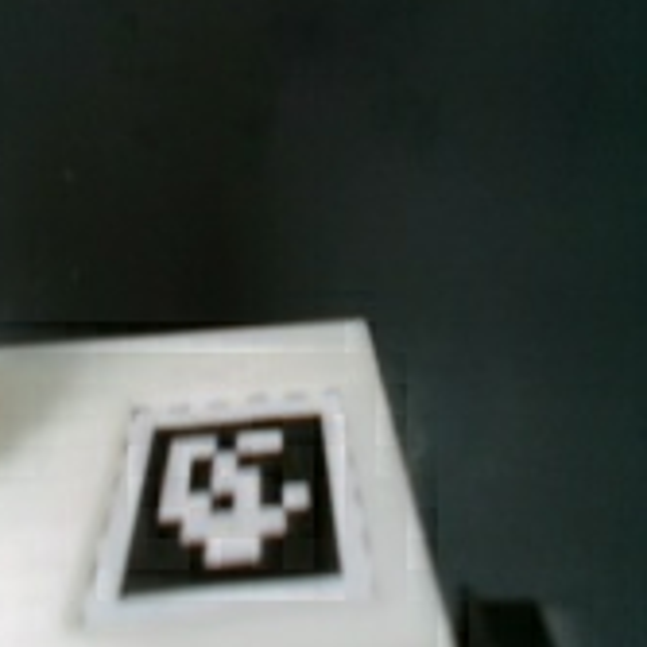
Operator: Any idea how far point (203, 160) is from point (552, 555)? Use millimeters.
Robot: 105 millimeters.
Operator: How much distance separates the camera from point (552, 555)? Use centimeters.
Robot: 16.2 centimeters.
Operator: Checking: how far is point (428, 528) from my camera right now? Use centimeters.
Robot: 15.8 centimeters.
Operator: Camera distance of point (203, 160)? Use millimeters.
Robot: 133 millimeters.
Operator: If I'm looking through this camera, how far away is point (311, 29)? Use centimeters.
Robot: 12.9 centimeters.
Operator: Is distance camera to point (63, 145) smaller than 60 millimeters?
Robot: No.
